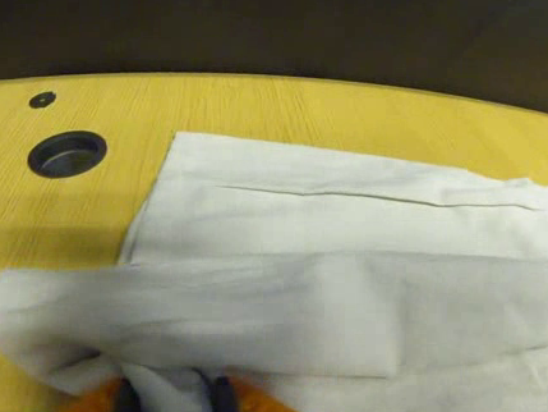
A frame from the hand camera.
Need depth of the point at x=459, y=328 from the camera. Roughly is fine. 0.16 meters
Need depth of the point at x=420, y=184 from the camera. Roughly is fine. 0.24 meters
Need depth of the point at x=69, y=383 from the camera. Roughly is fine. 0.12 meters
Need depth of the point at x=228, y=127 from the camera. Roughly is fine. 0.27 meters
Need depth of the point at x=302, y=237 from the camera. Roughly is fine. 0.20 meters
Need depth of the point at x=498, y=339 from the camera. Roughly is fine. 0.16 meters
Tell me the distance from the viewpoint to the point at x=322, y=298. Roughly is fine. 0.16 meters
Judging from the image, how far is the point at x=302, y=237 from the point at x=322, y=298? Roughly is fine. 0.05 meters
